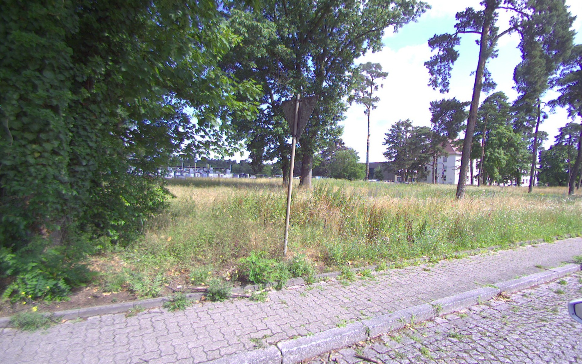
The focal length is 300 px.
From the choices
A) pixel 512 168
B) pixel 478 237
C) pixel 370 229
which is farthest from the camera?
pixel 512 168

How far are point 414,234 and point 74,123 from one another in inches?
242

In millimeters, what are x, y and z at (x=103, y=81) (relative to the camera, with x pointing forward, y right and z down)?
(4114, -2618, -1356)

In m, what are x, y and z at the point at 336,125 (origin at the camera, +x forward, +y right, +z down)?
(30.09, 4.32, -5.72)

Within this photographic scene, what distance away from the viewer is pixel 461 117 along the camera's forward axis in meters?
19.6

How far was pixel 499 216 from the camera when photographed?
320 inches

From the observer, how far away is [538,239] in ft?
26.0

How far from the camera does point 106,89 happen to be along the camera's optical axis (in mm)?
4242

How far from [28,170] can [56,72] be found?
1175 mm

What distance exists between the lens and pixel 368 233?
6342mm

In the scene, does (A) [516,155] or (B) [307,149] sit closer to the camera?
(B) [307,149]

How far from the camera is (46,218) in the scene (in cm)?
391

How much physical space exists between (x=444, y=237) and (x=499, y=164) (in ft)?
269

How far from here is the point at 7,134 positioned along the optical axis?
3409 mm

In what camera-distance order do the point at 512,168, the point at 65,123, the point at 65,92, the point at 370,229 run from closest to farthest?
the point at 65,92, the point at 65,123, the point at 370,229, the point at 512,168

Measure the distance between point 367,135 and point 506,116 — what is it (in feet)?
85.7

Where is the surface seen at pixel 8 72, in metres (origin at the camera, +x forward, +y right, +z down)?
(3.14, -3.00, -1.12)

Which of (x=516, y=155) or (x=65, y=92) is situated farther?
(x=516, y=155)

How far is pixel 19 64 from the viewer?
10.6 ft

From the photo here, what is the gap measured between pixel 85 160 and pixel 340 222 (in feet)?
17.0

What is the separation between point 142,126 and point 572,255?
31.6 ft

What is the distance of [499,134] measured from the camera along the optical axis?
2578 inches

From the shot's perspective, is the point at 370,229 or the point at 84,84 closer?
the point at 84,84
